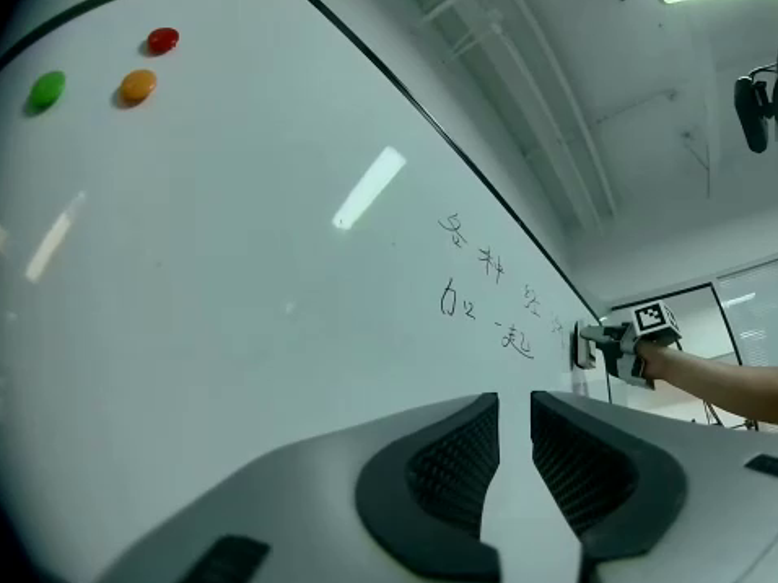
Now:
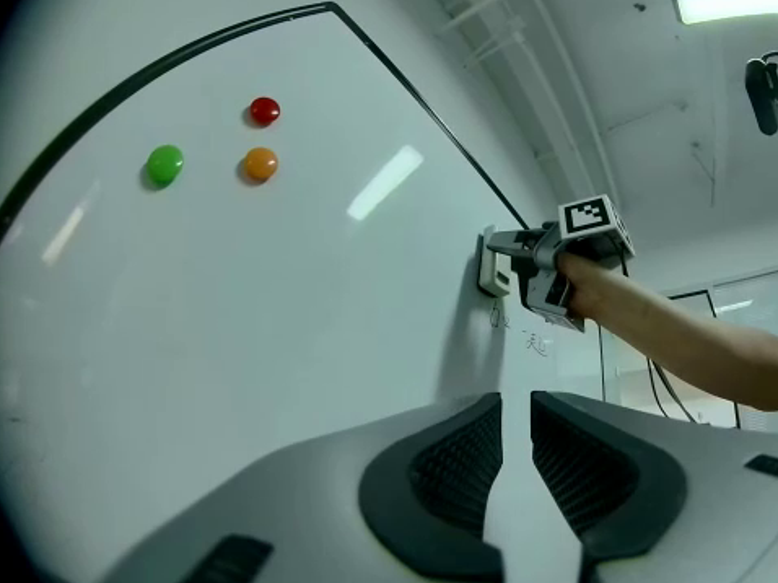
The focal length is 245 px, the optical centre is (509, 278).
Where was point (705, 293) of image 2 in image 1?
[709, 287]
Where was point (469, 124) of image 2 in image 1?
[448, 117]
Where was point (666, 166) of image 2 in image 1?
[659, 159]
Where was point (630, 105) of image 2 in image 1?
[618, 96]
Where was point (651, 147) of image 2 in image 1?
[642, 139]
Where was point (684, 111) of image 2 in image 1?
[673, 100]
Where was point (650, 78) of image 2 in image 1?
[636, 68]
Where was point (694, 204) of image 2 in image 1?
[690, 195]
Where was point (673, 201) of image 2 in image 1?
[668, 194]
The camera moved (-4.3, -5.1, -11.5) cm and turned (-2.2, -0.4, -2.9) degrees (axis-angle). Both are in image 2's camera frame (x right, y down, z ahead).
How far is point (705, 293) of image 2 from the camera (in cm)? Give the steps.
Match in image 1: (709, 287)
Lens distortion: too large to triangulate
Estimated depth: about 182.6 cm
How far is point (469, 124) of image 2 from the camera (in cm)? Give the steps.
Match in image 1: (448, 117)
Lens distortion: too large to triangulate
Estimated depth: about 119.4 cm
